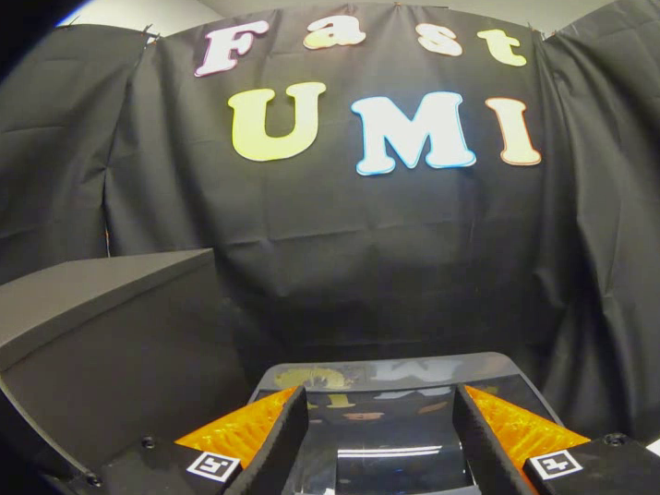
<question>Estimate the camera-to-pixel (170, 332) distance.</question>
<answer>Roughly 25.8 centimetres.</answer>
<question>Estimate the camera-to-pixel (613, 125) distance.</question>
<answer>Roughly 56.4 centimetres.</answer>
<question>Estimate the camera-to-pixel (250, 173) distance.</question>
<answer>Roughly 90.1 centimetres.</answer>
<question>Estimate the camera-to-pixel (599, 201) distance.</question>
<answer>Roughly 62.1 centimetres.</answer>
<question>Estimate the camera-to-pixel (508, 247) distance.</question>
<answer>Roughly 81.2 centimetres.</answer>
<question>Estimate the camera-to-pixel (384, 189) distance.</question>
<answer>Roughly 84.5 centimetres.</answer>
